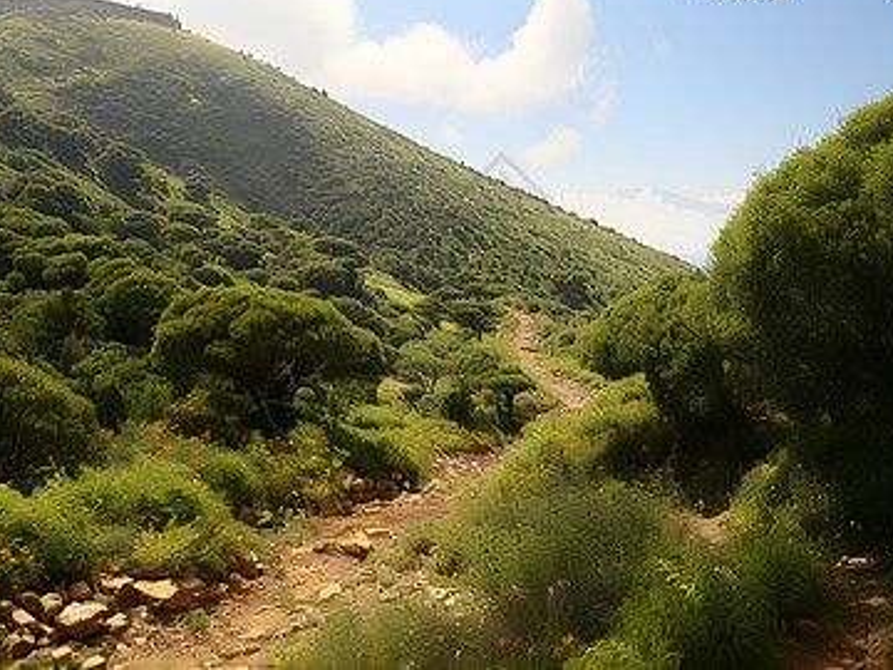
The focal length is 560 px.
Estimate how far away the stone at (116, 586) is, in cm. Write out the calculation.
Edges: (98, 583), (133, 582)
Actual span ≈ 37.0 cm
Span in the image = √((133 - 98)² + (583 - 582)²) = 35 px
Distance = focal length · actual span / span in the image = 560 · 37.0 / 35 = 592.0 cm
